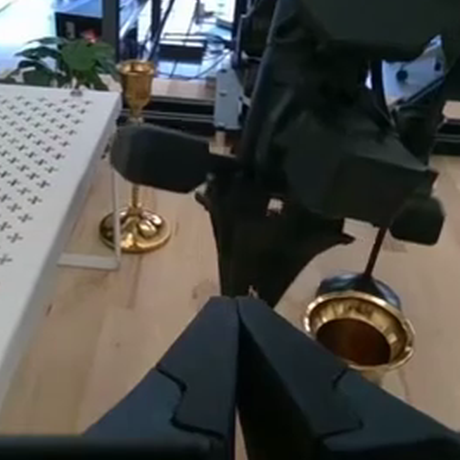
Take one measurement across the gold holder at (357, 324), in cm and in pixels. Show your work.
True size ≈ 3.1 cm
Edge pixels: (320, 296), (405, 361)
Size in the image = √((405 - 320)² + (361 - 296)²) = 107 px
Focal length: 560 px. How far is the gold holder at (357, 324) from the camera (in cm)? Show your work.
Depth = focal length × true size / size in the image = 560 × 3.1 / 107 = 16.2 cm
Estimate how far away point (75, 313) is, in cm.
44.5
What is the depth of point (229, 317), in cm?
9.5
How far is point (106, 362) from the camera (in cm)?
40.6
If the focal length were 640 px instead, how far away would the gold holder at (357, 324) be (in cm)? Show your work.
Depth = focal length × true size / size in the image = 640 × 3.1 / 107 = 18.5 cm
